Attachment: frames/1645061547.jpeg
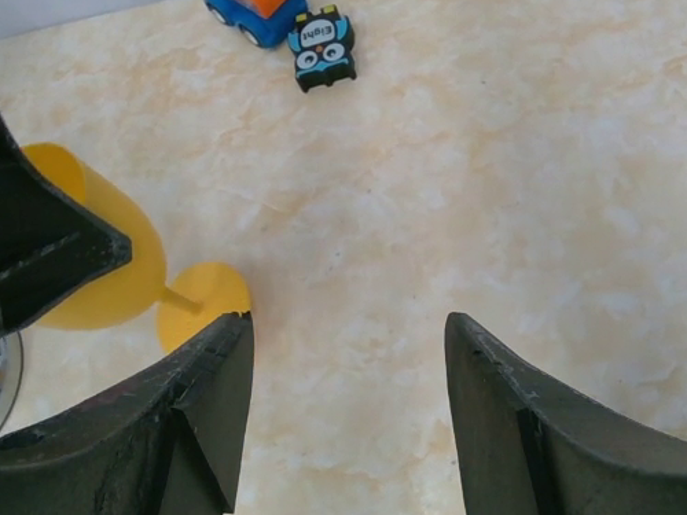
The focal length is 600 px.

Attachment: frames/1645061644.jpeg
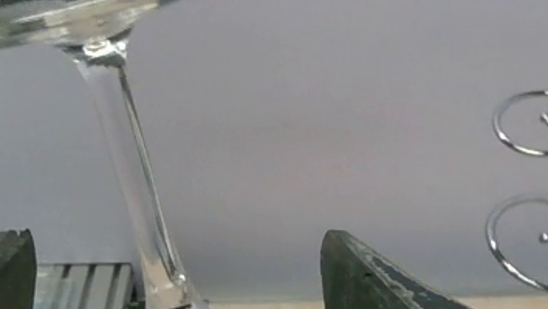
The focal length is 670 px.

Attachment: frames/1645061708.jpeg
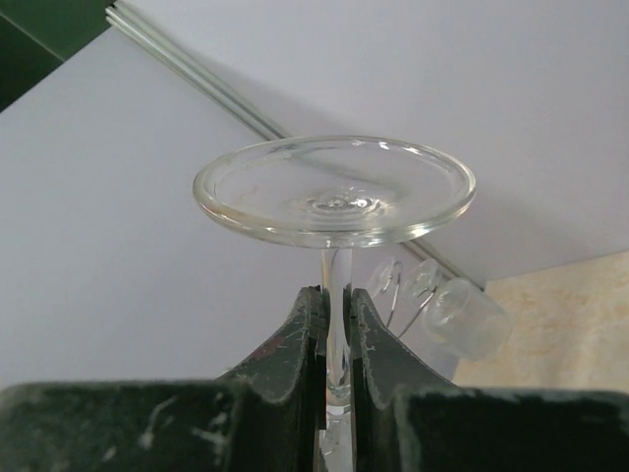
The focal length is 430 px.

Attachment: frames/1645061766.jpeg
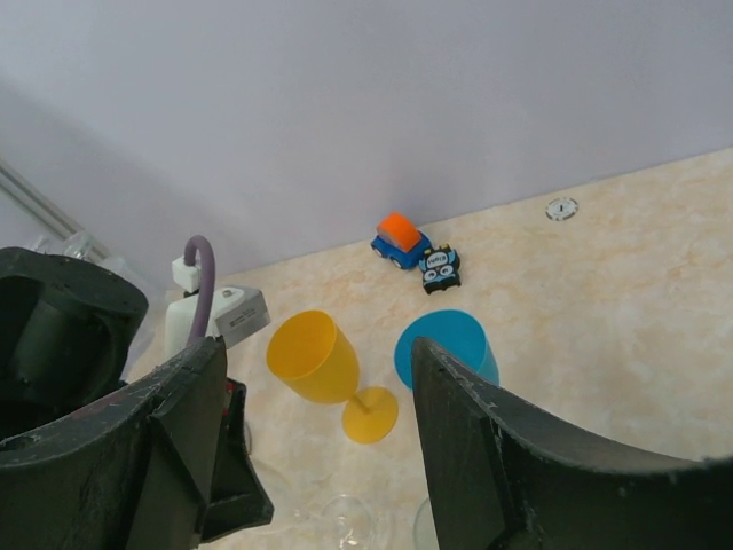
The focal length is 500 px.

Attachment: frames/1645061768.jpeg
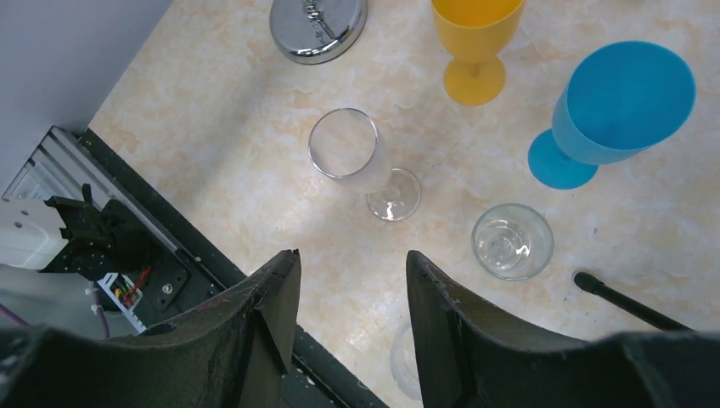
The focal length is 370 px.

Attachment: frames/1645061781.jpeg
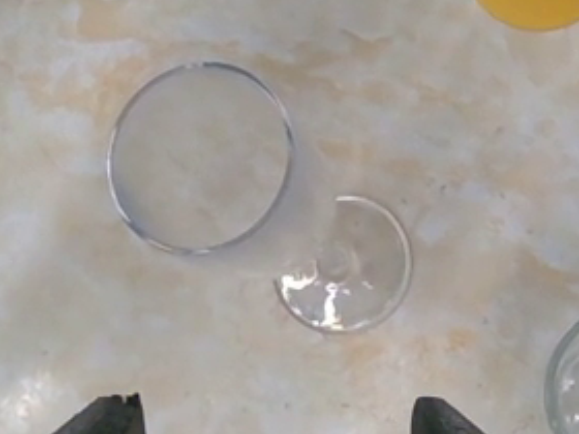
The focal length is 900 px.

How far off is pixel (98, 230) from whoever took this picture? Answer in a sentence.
Its depth is about 47.8 centimeters.
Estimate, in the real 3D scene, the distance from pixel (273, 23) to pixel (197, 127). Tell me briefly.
24.4 centimeters or so.
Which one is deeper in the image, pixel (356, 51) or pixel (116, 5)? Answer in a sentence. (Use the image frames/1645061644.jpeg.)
It would be pixel (356, 51).
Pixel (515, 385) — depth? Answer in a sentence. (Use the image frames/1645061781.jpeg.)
The depth is 41.2 centimeters.
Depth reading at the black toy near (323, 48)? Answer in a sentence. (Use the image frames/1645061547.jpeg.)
The depth is 48.7 centimeters.
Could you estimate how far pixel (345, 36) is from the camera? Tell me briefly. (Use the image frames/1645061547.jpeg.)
Around 48.5 centimeters.
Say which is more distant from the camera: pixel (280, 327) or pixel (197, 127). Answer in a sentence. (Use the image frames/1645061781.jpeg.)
Pixel (280, 327) is further away.
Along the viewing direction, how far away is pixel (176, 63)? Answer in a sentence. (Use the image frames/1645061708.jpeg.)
The camera is 82.2 centimeters from pixel (176, 63).
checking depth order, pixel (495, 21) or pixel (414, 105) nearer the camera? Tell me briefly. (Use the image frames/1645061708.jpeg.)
Going with pixel (495, 21).
